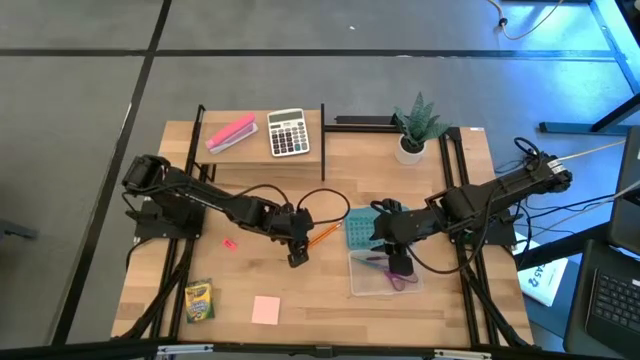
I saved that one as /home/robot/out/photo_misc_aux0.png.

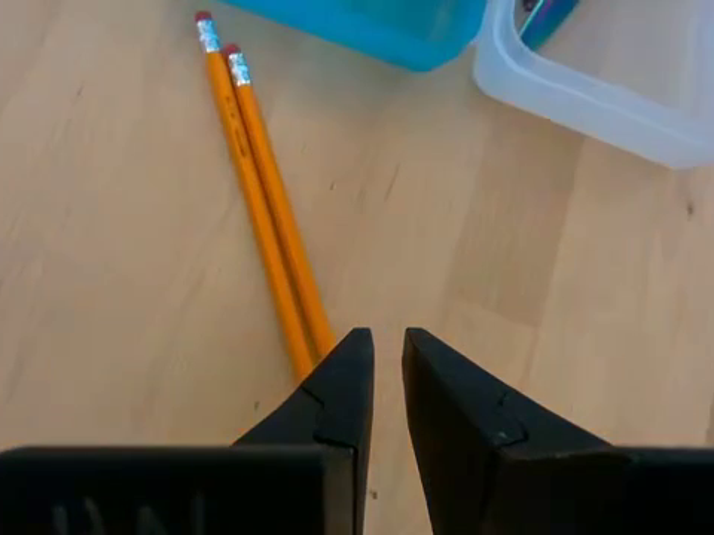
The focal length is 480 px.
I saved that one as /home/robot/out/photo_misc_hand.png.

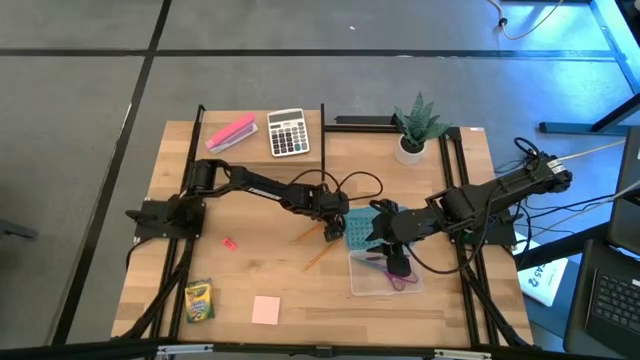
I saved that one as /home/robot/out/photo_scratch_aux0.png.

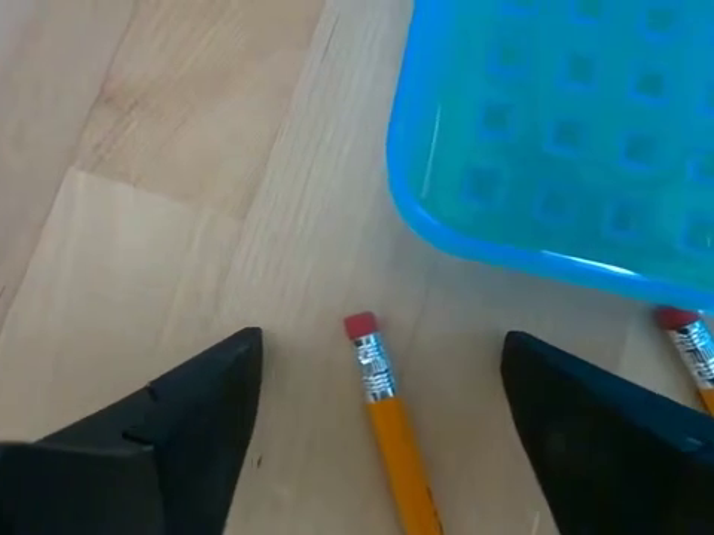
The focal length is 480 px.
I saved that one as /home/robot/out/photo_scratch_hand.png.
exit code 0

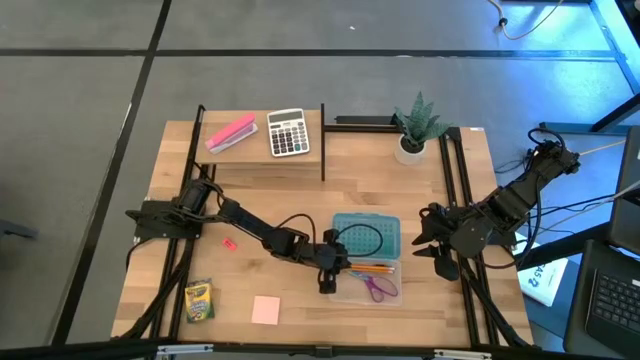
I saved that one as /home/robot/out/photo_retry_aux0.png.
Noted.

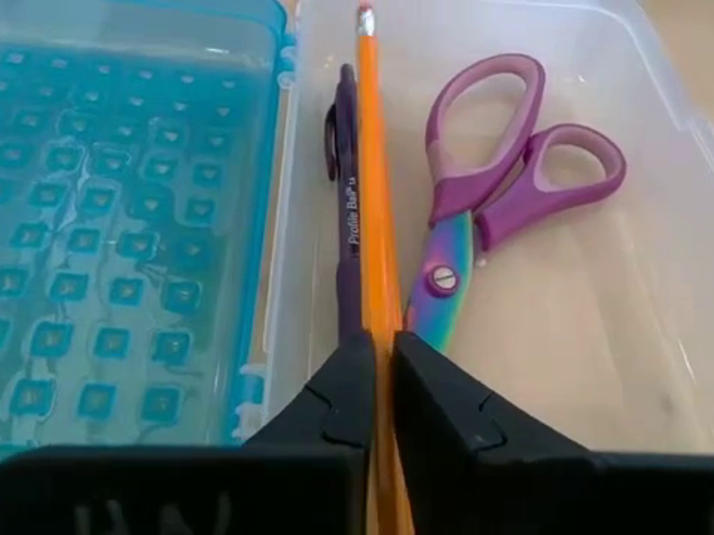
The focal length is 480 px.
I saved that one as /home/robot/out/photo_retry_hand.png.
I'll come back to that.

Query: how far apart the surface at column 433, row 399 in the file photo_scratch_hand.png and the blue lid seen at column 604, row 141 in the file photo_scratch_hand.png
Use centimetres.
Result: roughly 7 cm
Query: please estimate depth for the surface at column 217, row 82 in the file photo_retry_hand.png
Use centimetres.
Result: roughly 21 cm
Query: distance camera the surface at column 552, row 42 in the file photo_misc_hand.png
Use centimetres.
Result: roughly 24 cm
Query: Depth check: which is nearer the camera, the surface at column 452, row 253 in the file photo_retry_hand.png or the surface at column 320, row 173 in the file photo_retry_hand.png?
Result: the surface at column 452, row 253 in the file photo_retry_hand.png
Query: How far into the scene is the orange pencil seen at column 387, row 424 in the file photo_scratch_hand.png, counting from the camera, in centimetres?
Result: roughly 10 cm
